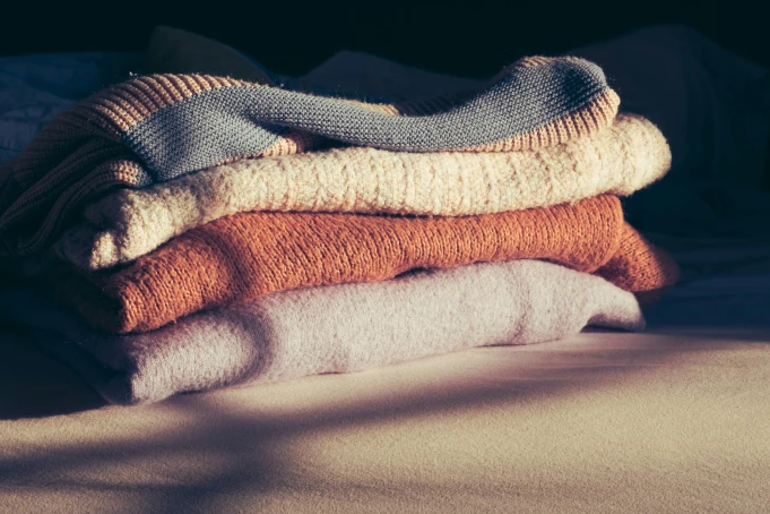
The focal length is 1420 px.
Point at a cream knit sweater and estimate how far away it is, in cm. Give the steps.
Pixel: (372, 188)
Edges: (65, 233), (666, 152)
Size in the image = √((666 − 65)² + (233 − 152)²) = 606 px
Real size ≈ 36.2 cm
Distance = focal length × real size / size in the image = 1420 × 36.2 / 606 = 84.8 cm
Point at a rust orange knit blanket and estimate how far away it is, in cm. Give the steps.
Pixel: (352, 258)
Edges: (58, 285), (664, 254)
Size in the image = √((664 − 58)² + (285 − 254)²) = 607 px
Real size ≈ 35.7 cm
Distance = focal length × real size / size in the image = 1420 × 35.7 / 607 = 83.5 cm
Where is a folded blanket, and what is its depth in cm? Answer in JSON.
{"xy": [253, 129], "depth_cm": 83.4}
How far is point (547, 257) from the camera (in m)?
0.918
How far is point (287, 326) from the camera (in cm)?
81.4
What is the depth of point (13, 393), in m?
0.811
